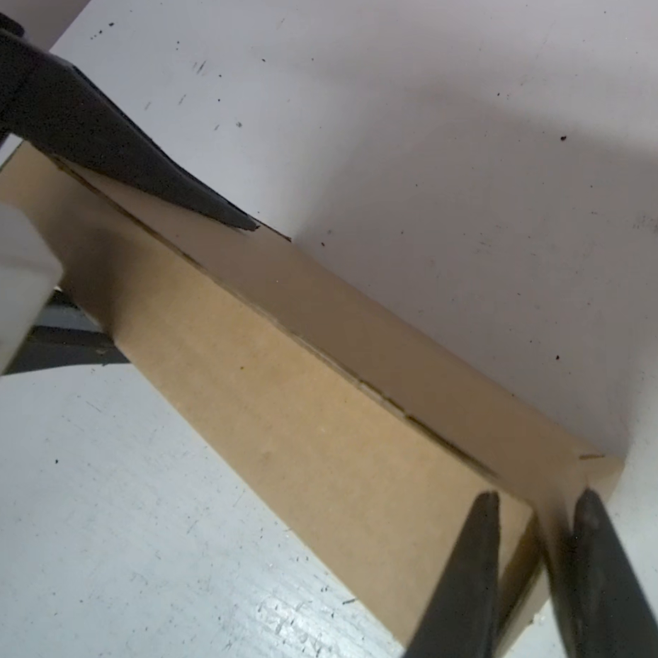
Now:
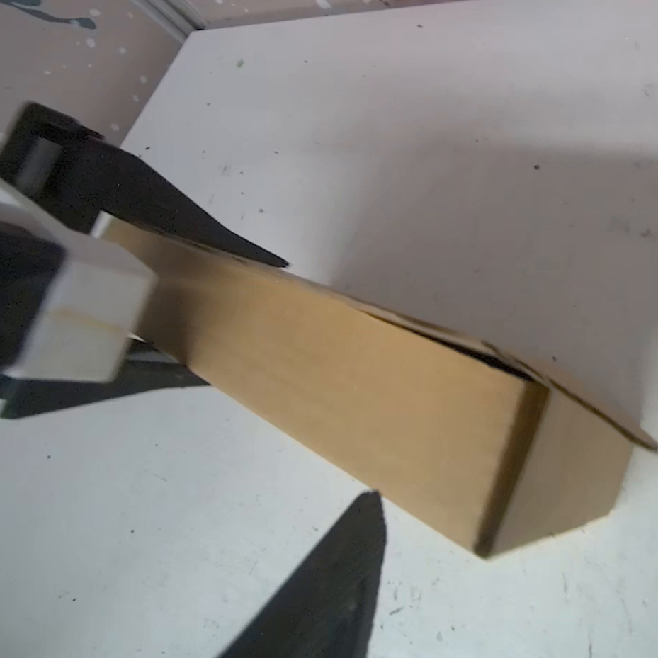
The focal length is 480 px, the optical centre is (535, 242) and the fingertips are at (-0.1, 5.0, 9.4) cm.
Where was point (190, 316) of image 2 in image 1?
[122, 274]
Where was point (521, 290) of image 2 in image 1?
[528, 274]
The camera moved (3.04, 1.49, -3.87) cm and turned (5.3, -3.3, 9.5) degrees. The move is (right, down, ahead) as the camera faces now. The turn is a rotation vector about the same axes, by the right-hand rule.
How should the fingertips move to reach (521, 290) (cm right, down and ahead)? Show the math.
Match in image 1: (528, 274)
Lens distortion: small
Corrected for the turn = (528, 274) rotated by (-5.3, 3.3, -9.5) degrees = (565, 317)
Parallax in x = 565 - 521 = 44 px
Pixels from centre = 565 - 535 = 30 px
Depth = (focal length × move right - pixels from centre × move ahead) / parallax = (480 × 3.04 - 30 × (-3.87)) / 44 = (1459.2 - (-116.1)) / 44 = 1575.3 / 44 = 35.8 cm
Right of the camera ≈ -1.0 cm
Down from the camera ≈ 3.3 cm
From the fingertips = (right, down, depth) - fingertips = (-1.0, 3.3, 35.8) - (-0.1, 5.0, 9.4) = (-0.9, -1.7, 26.4) cm
Between the fingers? no
